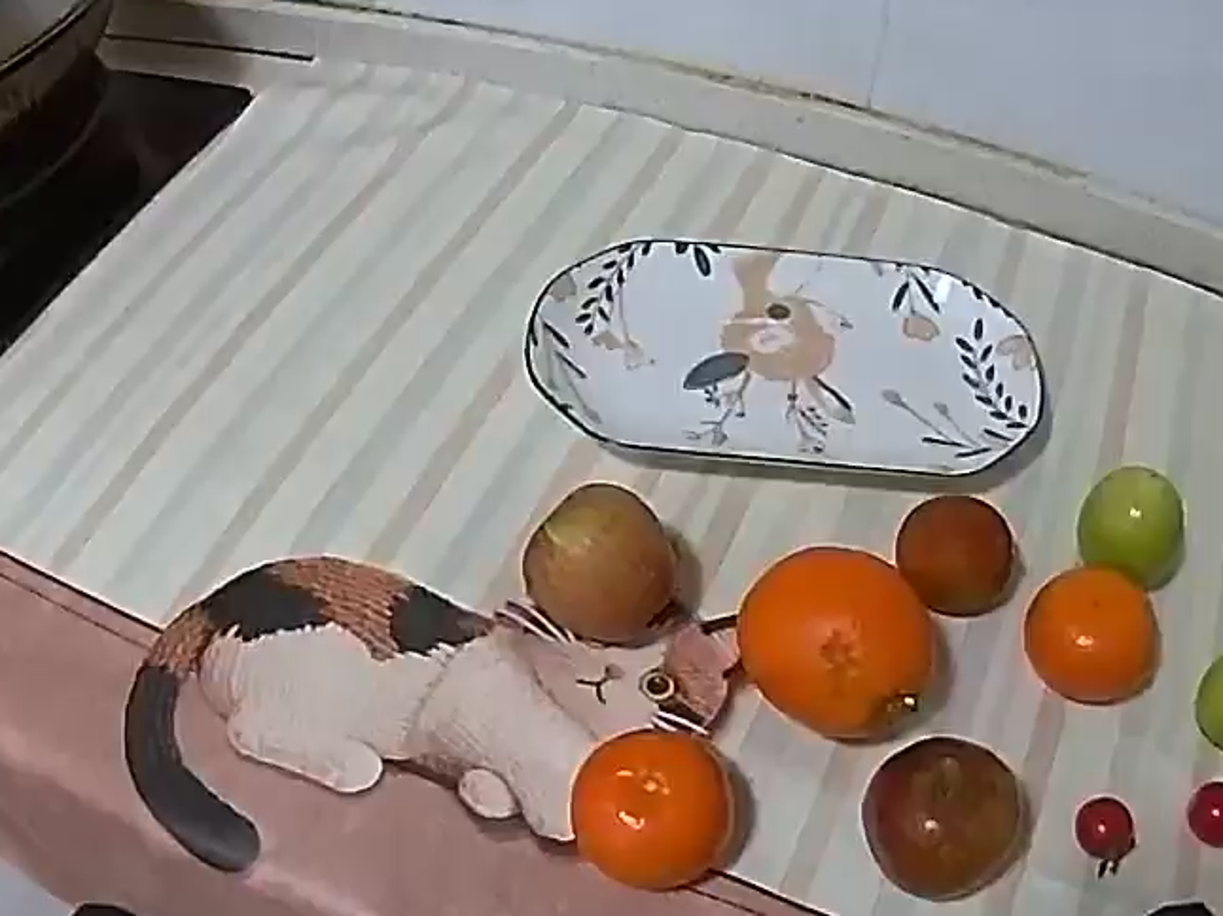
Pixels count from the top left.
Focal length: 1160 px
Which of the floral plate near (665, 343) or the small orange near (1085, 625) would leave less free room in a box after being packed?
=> the floral plate
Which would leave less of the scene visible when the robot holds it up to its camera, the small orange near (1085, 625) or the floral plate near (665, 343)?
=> the floral plate
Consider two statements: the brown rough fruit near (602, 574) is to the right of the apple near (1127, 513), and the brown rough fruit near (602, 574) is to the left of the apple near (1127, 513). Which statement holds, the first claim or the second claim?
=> the second claim
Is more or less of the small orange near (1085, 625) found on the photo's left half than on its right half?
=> less
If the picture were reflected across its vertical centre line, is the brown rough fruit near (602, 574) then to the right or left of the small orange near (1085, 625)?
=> right
